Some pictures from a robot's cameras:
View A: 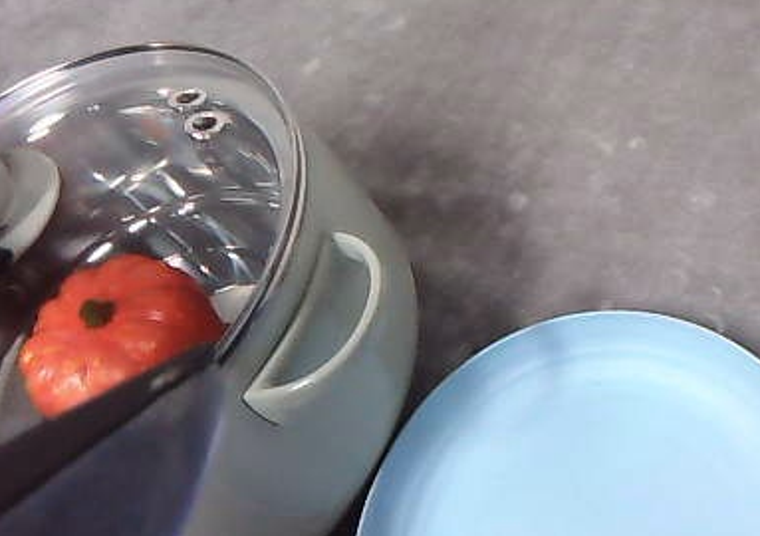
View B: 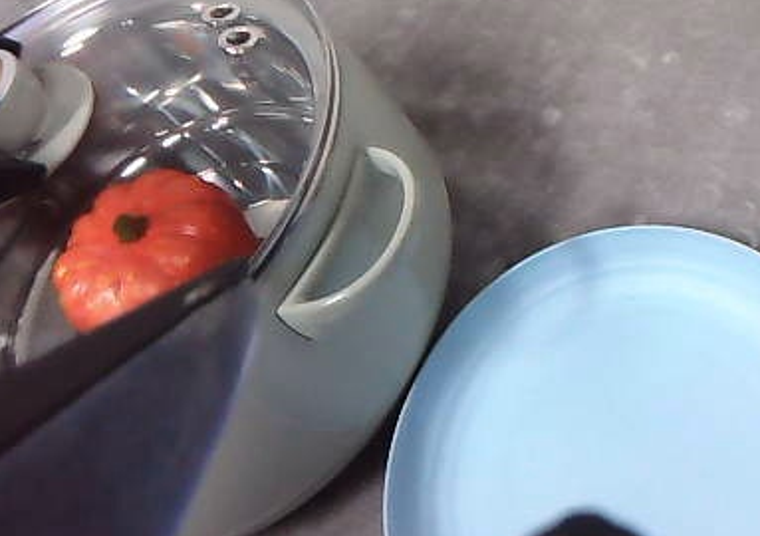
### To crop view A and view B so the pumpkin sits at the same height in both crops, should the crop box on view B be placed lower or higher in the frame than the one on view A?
Higher

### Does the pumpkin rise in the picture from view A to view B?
Yes

